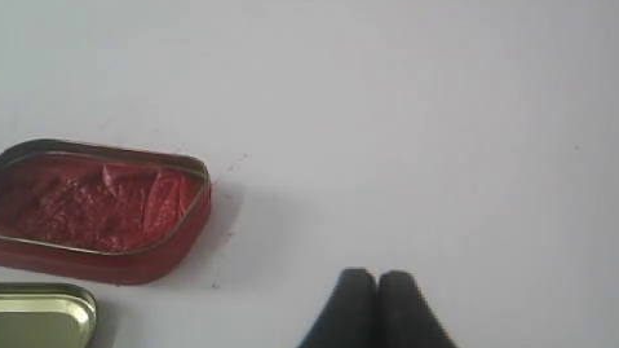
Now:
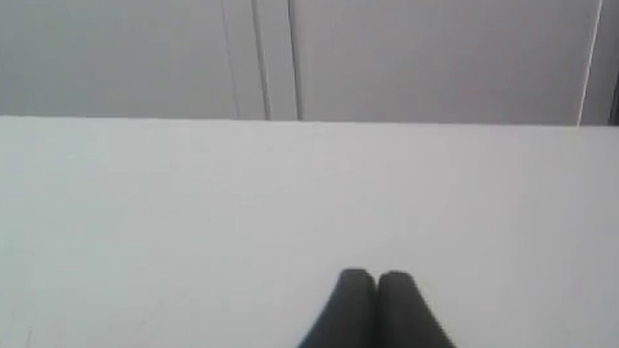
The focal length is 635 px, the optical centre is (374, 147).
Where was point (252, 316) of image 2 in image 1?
[231, 117]
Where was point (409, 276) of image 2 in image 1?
on the gripper
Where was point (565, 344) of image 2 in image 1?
[575, 145]
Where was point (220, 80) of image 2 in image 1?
out of view
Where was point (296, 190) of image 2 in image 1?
[283, 15]
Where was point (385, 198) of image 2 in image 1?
[381, 23]
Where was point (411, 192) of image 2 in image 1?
[410, 18]
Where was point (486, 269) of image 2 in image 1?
[490, 83]
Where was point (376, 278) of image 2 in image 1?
on the gripper
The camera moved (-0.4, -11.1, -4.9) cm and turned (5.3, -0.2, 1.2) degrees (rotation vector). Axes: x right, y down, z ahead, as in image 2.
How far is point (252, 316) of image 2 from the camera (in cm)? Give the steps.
In image 1: (231, 117)
Lens distortion: small
With the camera's turn undone = (231, 117) rotated by (-5.3, 0.2, -1.2) degrees = (233, 179)
Disparity in y = 179 - 316 = -137 px
Pixels from centre = 179 - 147 = 32 px
Depth = (focal length · move down - pixels from centre · move ahead) / disparity = (635 · (-11.1) - 32 · (-4.9)) / (-137) = (-7048.5 - (-156.8)) / (-137) = -6891.7 / (-137) = 50.3 cm
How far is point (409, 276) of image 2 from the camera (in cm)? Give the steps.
In image 1: it moves with the camera, so can't triangulate
Depth by eye ≈ 10.1 cm
